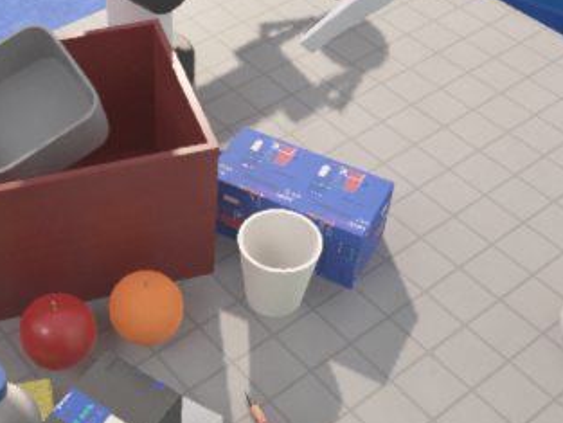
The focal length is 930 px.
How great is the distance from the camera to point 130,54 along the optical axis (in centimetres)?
93.7

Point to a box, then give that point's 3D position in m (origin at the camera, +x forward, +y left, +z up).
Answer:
(306,193), at (0.902, -0.023, 0.018)

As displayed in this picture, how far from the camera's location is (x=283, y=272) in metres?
0.829

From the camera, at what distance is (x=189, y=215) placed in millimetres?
851

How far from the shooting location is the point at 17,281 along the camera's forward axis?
0.831 m

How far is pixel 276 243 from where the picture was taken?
90.3 centimetres

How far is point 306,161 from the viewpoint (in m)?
0.933
